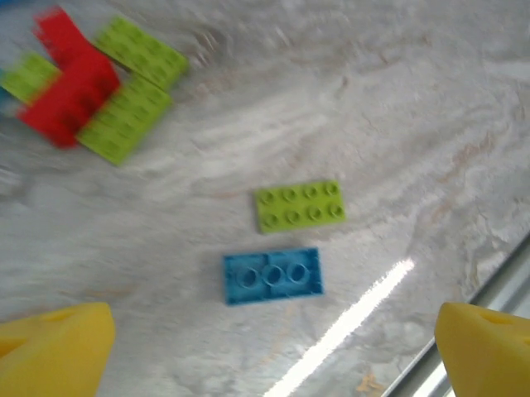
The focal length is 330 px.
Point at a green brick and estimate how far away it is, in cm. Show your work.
Position in the image: (299, 205)
Endpoints: (255, 212), (343, 199)
Span in the image = sqrt((343 - 255)^2 + (212 - 199)^2) = 89 px
Physical span ≈ 6.6 cm
Depth = focal length * physical span / span in the image = 330 * 6.6 / 89 = 24.5 cm
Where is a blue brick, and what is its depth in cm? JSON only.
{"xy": [272, 276], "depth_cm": 21.3}
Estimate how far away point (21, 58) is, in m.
0.231
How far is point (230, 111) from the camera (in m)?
0.251
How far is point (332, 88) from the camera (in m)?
0.272
